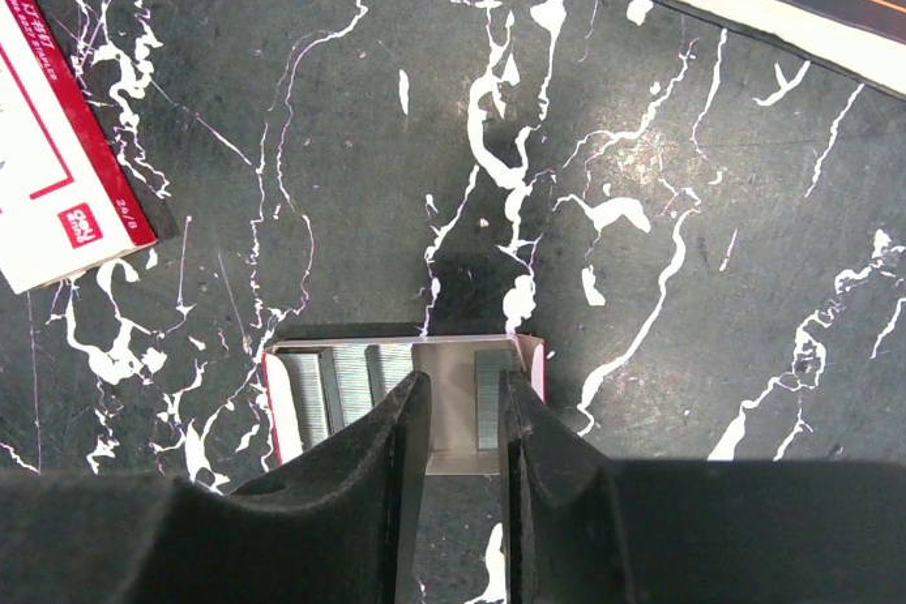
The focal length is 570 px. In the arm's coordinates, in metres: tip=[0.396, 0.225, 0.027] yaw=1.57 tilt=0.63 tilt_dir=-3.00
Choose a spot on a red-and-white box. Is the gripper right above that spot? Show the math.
Red-and-white box: pixel (30, 170)
Spot straight below the gripper: (462, 377)
Gap right in the image: about -0.109 m
Gap up in the image: about 0.055 m
Image right, in the arm's axes = (cos(yaw), sin(yaw)) = (cos(1.57), sin(1.57)) = (0.001, 1.000)
Image up, in the arm's axes = (-sin(yaw), cos(yaw)) = (-1.000, 0.001)
Move = gap right * image right + gap up * image up = -0.109 * (0.001, 1.000) + 0.055 * (-1.000, 0.001) = (-0.055, -0.109) m
New position = tip + move = (0.396, 0.225) + (-0.055, -0.109) = (0.341, 0.116) m
Length of the move = sqrt((-0.055)^2 + (-0.109)^2) = 0.122 m
Lined up (within 0.02 m)? 0.122 >= 0.02, so no
